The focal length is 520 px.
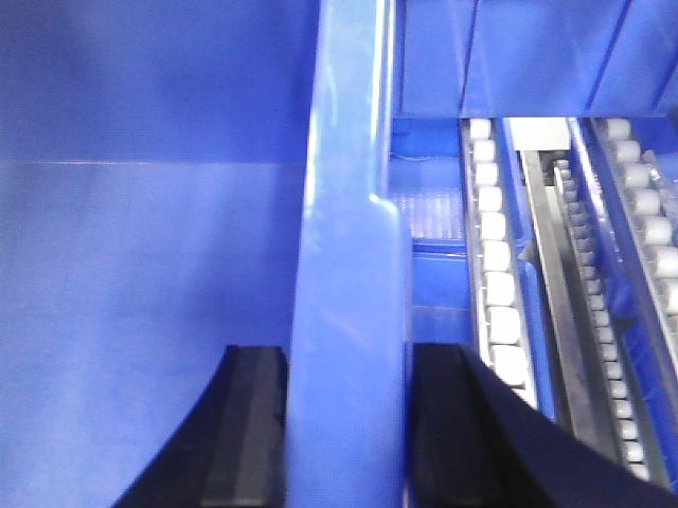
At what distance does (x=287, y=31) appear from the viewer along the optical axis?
0.778ft

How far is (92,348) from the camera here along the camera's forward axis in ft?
0.91

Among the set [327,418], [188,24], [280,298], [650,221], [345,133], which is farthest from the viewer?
[650,221]

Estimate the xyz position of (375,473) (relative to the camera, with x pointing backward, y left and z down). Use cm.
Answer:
(-9.2, -0.6, 4.2)

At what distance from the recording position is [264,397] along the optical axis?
0.09 m

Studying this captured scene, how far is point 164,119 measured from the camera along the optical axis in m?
0.29

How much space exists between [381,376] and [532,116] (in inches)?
22.17

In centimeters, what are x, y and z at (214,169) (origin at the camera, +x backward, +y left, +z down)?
(-32.1, 7.6, -3.9)

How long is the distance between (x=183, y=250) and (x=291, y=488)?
0.744ft

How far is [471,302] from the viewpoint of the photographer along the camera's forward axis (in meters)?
0.44

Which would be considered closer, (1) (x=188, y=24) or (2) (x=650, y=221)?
(1) (x=188, y=24)

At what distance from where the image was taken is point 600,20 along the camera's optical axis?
0.50 meters

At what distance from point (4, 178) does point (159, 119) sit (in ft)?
0.28

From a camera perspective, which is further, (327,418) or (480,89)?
(480,89)

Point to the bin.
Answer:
(139, 265)

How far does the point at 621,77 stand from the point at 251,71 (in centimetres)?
45.1

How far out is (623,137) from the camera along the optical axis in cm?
58.2

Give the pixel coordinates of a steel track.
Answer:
[572, 318]

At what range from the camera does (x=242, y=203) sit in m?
0.31
